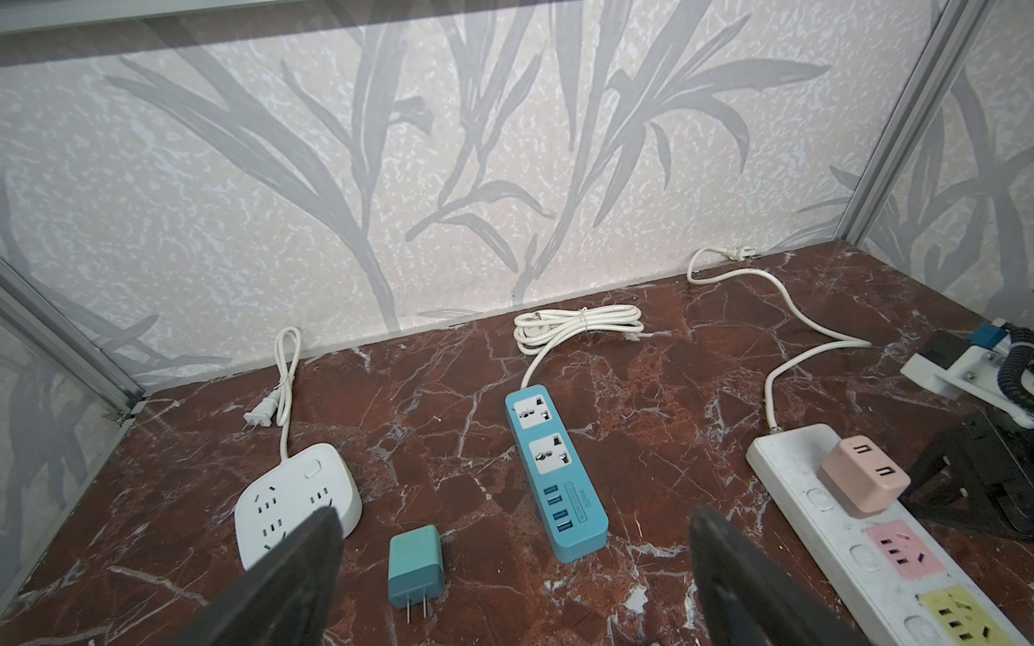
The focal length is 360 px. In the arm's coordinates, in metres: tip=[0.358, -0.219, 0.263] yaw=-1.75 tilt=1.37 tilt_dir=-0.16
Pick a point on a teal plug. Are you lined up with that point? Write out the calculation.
Teal plug: pixel (416, 564)
Where the gripper would land if it went straight down: below the picture
Offset right in the picture ≈ -0.096 m
Offset up in the picture ≈ 0.077 m
Picture right, in the arm's axes = (cos(yaw), sin(yaw)) = (cos(-1.75), sin(-1.75)) = (-0.178, -0.984)
Picture up, in the arm's axes = (-sin(yaw), cos(yaw)) = (0.984, -0.178)
Move = offset right × picture right + offset up × picture up = -0.096 × (-0.178, -0.984) + 0.077 × (0.984, -0.178) = (0.093, 0.081) m
Target = tip + move = (0.358, -0.219) + (0.093, 0.081) = (0.451, -0.138) m
Length of the move = √(0.093² + 0.081²) = 0.123 m
Lined up (within 0.02 m)? 0.123 ≥ 0.02, so no
